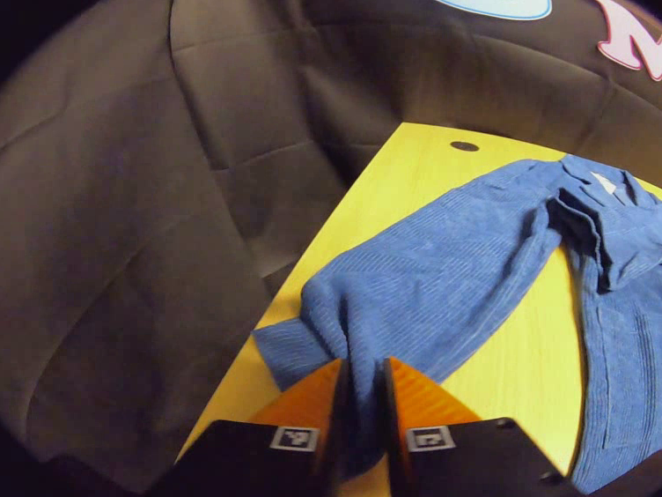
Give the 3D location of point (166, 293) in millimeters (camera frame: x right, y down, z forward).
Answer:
(-358, 104, 528)

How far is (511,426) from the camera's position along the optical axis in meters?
0.057

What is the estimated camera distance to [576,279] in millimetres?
177

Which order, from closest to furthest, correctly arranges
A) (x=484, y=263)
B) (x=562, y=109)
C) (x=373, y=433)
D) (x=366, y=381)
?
(x=373, y=433), (x=366, y=381), (x=484, y=263), (x=562, y=109)

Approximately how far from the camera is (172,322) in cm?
54.8

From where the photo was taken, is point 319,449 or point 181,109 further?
point 181,109

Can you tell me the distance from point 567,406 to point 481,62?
636 millimetres

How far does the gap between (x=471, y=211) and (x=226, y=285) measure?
1.842ft

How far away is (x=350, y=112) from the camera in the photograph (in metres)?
0.603

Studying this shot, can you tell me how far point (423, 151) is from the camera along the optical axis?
42.2 centimetres

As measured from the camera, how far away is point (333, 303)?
17.4 cm

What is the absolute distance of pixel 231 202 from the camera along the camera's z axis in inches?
25.14

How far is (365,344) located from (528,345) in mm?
114

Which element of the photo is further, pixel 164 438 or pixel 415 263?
pixel 164 438

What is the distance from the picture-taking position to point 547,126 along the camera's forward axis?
43.2 centimetres

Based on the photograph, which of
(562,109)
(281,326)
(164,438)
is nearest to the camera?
(281,326)

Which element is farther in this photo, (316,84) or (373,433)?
(316,84)

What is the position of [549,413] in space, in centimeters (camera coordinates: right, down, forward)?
(12.9, 11.3, 10.2)

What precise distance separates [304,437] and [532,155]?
607 millimetres

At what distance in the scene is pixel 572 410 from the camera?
0.097 meters

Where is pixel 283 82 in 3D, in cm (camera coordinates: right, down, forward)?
(-12.1, -43.0, 53.5)

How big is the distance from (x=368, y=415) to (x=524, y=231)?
23.4cm

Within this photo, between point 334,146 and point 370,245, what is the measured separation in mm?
553
